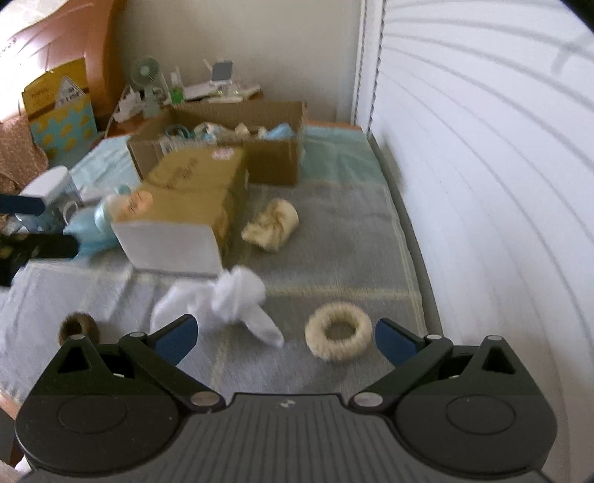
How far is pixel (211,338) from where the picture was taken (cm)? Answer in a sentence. Pixel (211,338) lies at roughly 19.3 centimeters from the camera.
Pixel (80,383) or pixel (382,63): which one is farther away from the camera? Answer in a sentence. When pixel (80,383) and pixel (382,63) are compared by camera distance, the farther is pixel (382,63).
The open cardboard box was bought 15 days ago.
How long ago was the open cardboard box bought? 15 days ago
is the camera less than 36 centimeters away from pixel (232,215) Yes.
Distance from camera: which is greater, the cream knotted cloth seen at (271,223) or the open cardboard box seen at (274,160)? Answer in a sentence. Between the open cardboard box seen at (274,160) and the cream knotted cloth seen at (271,223), the one that lies farther from the camera is the open cardboard box.
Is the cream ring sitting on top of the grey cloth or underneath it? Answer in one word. On
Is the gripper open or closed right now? The gripper is open.
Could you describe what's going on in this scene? A black gripper with blue pads reaches over a surface covered with a grey cloth, where a cream ring, a white knotted cloth, a smaller cream bundle and a brown-and-white pack are lying. Behind them is an open cardboard box with assorted items inside, and further back are a small fan and other clutter near a wall. White ridged panelling runs along the right side.
